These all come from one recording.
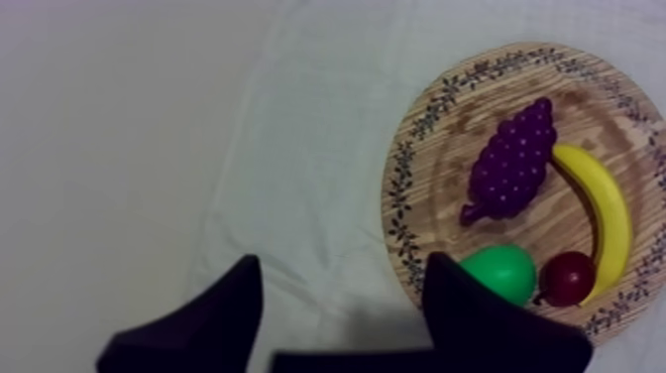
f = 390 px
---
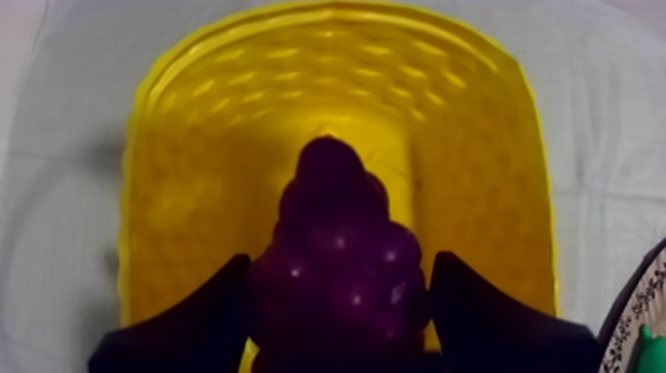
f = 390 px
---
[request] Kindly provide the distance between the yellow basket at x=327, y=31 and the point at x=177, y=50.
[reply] About 78 mm.
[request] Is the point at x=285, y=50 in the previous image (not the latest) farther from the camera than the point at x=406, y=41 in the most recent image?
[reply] Yes.
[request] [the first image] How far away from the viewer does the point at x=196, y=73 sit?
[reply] About 462 mm.
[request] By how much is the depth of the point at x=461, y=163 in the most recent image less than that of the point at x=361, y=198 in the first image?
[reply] 207 mm.
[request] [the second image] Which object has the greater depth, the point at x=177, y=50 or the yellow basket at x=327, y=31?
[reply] The yellow basket at x=327, y=31.
